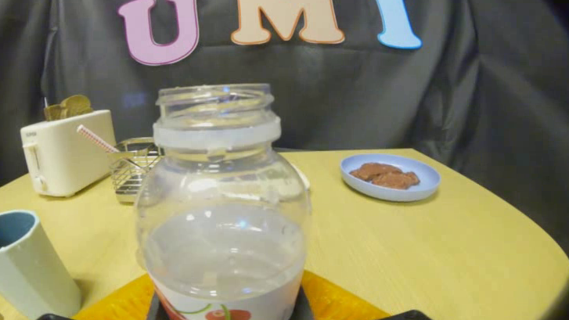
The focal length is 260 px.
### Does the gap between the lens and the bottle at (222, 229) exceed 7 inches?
No

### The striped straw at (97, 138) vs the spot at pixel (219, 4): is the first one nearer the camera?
Yes

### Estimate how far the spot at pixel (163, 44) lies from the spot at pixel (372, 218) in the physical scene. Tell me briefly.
Around 30.5 inches, point to point.

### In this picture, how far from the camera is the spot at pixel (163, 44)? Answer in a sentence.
It's roughly 25.9 inches from the lens.

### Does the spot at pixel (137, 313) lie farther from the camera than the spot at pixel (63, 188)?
No

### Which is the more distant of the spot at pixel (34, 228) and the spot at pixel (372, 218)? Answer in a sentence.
The farther one is the spot at pixel (372, 218).

